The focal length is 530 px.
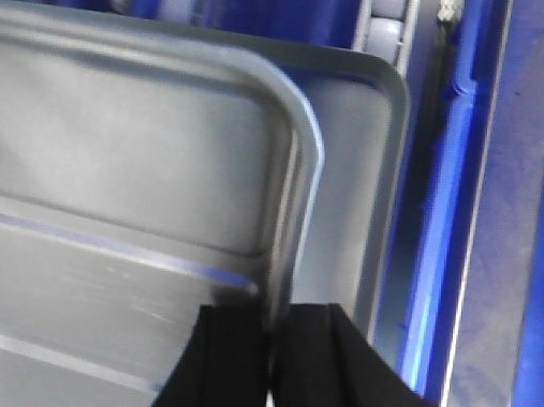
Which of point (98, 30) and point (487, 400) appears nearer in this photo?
point (98, 30)

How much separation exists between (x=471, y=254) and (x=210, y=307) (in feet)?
0.778

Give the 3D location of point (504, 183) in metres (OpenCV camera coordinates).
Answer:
(0.135, -0.012, 0.312)

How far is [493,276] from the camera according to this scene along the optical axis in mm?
303

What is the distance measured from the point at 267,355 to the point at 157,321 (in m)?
0.057

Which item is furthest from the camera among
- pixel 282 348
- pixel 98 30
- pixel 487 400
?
pixel 487 400

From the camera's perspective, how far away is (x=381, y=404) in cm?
7.6

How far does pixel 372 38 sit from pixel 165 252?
279mm

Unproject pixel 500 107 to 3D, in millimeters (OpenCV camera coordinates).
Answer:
(136, -57, 321)

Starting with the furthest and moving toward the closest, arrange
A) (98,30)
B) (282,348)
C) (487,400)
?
(487,400)
(98,30)
(282,348)

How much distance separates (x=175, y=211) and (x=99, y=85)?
1.57 inches

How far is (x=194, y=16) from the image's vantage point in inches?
14.81

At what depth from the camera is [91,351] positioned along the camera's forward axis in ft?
0.485

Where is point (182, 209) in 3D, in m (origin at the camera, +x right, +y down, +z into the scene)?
(-0.024, 0.002, 0.141)

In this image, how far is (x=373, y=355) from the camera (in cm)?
9.1

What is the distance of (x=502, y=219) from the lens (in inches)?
12.14

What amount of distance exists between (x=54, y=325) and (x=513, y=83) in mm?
288

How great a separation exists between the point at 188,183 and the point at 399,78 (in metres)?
0.241

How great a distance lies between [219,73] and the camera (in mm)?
130

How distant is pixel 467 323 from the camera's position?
0.300 metres

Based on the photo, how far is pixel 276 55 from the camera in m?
0.354

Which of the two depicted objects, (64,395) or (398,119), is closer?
(64,395)

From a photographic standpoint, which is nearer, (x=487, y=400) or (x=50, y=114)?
(x=50, y=114)
